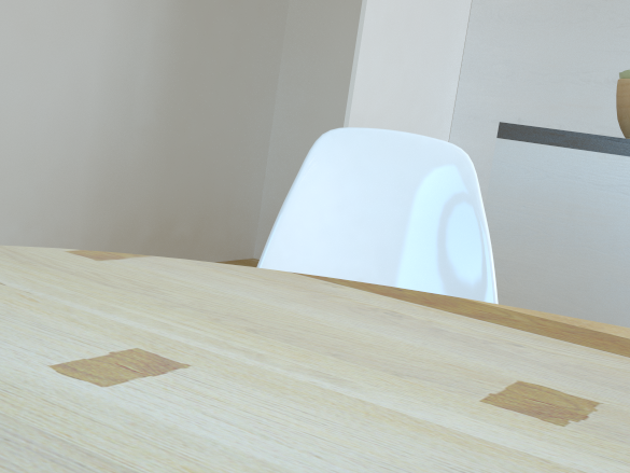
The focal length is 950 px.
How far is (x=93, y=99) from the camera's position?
14.0 feet

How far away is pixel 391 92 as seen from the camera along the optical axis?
379 centimetres

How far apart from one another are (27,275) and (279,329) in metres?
0.25

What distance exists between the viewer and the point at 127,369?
25.1 inches

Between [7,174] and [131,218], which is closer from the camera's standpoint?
[7,174]

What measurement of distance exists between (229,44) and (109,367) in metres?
4.59

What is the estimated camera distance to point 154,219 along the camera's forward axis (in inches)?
189

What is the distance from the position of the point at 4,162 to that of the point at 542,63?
231 cm

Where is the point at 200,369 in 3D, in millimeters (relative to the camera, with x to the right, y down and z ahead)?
(-80, 93, 663)

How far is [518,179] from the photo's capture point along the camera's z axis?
2.36 metres

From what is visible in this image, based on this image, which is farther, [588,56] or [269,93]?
[269,93]

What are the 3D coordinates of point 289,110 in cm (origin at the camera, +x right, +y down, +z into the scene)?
(-15, -73, 551)

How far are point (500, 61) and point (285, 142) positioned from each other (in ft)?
5.36

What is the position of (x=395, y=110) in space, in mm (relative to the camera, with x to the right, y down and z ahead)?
(323, -506, 3853)

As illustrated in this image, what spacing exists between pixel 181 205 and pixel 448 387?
4343mm

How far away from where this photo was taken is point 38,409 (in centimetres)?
53

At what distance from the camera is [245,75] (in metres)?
5.24

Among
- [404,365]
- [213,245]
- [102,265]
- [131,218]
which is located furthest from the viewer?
[213,245]

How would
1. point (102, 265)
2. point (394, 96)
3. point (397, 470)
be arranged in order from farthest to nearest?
point (394, 96), point (102, 265), point (397, 470)

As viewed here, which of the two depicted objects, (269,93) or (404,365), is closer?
(404,365)

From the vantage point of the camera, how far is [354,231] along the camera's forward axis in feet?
5.12

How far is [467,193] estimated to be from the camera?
1.56 metres

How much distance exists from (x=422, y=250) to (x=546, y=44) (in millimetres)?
2829
